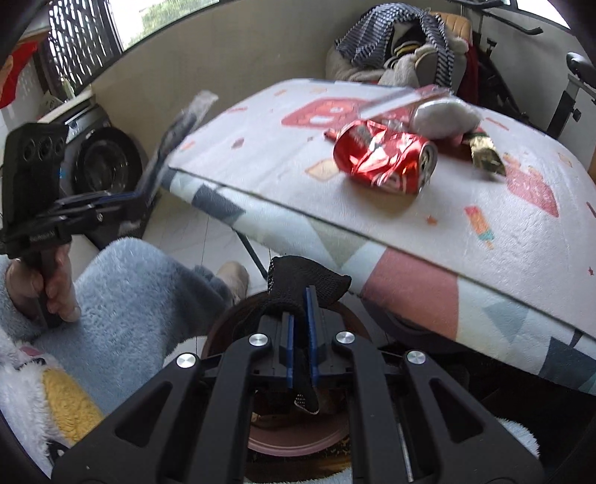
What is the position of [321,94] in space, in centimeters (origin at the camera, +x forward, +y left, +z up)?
(50.4, -6.0, 37.3)

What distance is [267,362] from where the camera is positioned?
0.07 metres

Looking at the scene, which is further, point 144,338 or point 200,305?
point 200,305

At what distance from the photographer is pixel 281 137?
0.36 meters

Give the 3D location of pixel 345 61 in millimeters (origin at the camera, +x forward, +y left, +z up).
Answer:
(770, -206, 783)

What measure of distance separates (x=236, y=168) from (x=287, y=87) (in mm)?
465

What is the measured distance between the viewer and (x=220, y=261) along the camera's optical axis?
2.884 feet

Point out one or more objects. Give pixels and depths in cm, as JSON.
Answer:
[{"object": "bin", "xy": [224, 331], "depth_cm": 33.5}, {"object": "gold foil wrapper", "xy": [484, 155], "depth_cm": 19.6}, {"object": "worktop", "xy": [410, 238], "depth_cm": 17.9}, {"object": "can", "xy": [387, 158], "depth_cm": 19.3}]

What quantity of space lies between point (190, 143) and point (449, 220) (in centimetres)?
52.7

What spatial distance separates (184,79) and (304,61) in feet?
2.07

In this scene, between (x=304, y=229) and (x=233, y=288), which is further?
(x=233, y=288)

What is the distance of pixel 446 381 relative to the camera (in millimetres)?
50

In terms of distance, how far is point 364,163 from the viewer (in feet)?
0.68

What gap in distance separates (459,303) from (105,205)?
0.909ft

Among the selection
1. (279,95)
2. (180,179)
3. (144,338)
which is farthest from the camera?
(279,95)

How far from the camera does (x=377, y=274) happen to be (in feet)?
0.56

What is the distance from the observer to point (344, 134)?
216 mm

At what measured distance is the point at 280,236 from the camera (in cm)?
22.2
